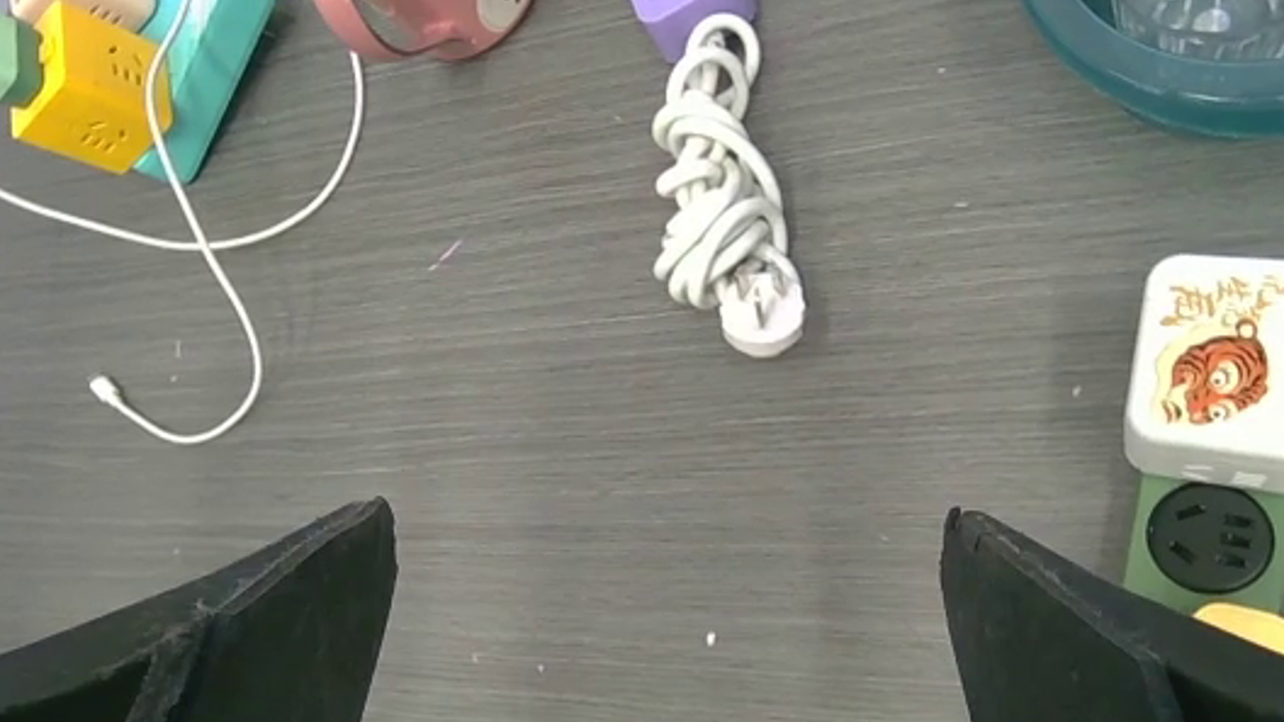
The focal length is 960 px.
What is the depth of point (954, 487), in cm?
36.7
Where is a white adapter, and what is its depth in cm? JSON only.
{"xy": [1248, 385], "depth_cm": 25.5}
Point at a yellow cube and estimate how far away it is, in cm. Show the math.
Location: (86, 113)
Edge pixels: (70, 157), (113, 26)
Apparent size = sqrt((113 - 70)^2 + (157 - 26)^2) = 138 px
True size ≈ 7.7 cm
Depth = focal length * true size / apparent size = 960 * 7.7 / 138 = 53.6 cm
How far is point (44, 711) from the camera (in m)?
0.072
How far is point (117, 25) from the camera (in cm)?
54.8
